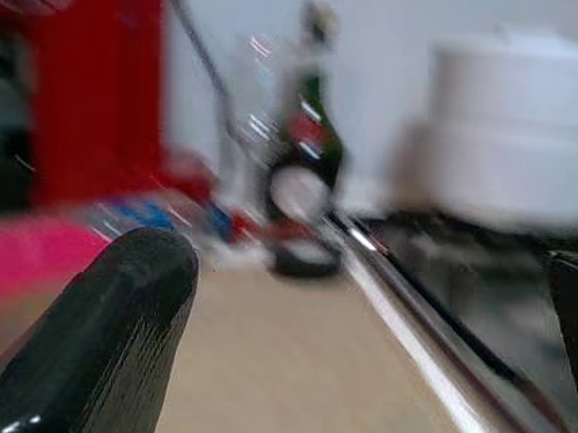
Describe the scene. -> A blurry view shows a tan counter with a dark green bottle standing near a pale wall. Something red and something bright pink are on the left, and a white rounded container sits over a dark area on the right. Black gripper fingers show at the edges of the photo.
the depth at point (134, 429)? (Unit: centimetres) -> Roughly 7.4 cm from the viewpoint.
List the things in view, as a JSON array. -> ["dark green bottle", "white rounded container", "red object", "bright pink object", "tan countertop", "dark cable", "black gripper fingers", "blurry small colorful items"]
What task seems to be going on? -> The gripper seems to be moving over a counter, but it isn't holding anything visible, so the exact task is unclear.
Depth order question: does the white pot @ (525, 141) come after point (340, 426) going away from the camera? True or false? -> True
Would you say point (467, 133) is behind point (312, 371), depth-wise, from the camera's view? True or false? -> True
